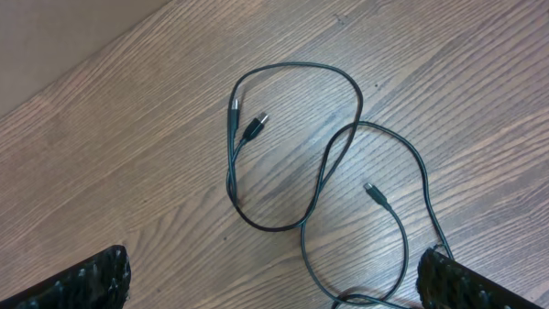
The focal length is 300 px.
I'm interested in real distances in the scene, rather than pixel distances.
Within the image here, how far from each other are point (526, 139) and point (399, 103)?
146 millimetres

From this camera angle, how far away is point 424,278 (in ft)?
0.298

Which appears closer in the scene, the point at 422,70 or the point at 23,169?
the point at 422,70

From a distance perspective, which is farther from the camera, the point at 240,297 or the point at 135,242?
the point at 135,242

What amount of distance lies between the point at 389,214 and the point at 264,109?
0.653 feet

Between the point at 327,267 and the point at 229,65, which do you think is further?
the point at 229,65

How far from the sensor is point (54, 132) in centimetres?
43.1

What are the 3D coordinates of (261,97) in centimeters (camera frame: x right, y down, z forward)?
(-1.6, -7.3, 38.6)

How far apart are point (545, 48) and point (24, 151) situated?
695mm

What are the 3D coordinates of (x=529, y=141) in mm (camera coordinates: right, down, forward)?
(289, -15, 332)

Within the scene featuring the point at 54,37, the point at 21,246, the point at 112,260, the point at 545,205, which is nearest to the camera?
the point at 112,260

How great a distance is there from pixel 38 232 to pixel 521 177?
630mm

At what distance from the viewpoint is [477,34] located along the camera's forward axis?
349 mm

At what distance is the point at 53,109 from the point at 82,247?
0.203 meters

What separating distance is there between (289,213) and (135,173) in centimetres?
21.6

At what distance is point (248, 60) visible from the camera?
0.392 meters

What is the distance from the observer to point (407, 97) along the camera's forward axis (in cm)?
35.7

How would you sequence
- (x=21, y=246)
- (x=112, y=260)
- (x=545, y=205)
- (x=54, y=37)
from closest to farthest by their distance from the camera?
(x=112, y=260)
(x=545, y=205)
(x=54, y=37)
(x=21, y=246)

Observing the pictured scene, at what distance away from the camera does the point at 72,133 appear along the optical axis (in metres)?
0.426

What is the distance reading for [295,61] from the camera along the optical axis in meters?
0.382

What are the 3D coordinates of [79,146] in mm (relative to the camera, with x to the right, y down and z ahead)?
(-277, -12, 423)

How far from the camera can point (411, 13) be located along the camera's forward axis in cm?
36.4

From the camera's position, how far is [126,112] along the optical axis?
1.362 ft
